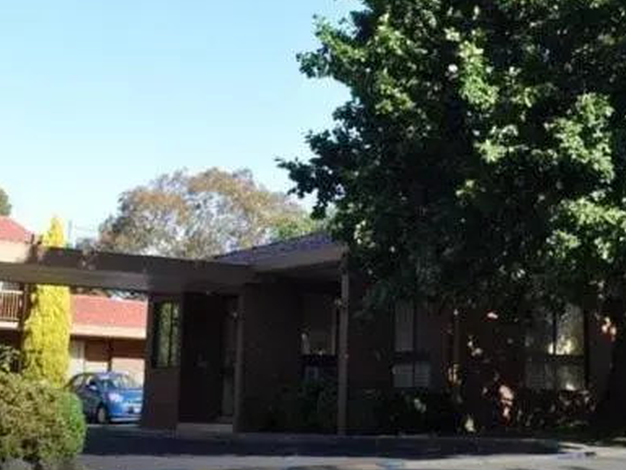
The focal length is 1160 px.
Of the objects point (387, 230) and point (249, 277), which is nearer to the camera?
point (387, 230)

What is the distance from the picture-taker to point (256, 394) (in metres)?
27.4

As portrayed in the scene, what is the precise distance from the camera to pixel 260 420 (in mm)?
27042

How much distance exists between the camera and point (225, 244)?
6057cm

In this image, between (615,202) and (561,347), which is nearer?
(615,202)

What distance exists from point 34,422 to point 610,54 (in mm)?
9362

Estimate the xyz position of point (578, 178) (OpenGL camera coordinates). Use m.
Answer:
(3.69, 0.79, -15.99)

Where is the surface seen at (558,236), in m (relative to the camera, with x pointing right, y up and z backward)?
(3.26, -0.02, -15.29)

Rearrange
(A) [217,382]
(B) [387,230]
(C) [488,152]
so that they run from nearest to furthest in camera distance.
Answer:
(C) [488,152], (B) [387,230], (A) [217,382]

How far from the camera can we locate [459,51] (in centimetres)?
1703

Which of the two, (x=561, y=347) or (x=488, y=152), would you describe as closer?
(x=488, y=152)

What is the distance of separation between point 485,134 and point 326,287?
12783mm

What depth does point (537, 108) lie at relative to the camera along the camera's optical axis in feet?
54.1

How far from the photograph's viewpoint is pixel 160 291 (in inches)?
1203

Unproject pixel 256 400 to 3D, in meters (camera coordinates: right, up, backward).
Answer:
(-1.32, -3.87, -27.26)

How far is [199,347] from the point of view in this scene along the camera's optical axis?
1201 inches

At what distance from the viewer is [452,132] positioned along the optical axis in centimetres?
1764

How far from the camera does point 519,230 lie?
16714 millimetres

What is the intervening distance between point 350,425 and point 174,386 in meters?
7.37

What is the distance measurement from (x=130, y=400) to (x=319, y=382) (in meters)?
12.5

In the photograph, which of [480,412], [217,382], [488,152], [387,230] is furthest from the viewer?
[217,382]

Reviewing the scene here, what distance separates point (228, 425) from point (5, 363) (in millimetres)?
11292

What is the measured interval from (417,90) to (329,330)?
12630 millimetres
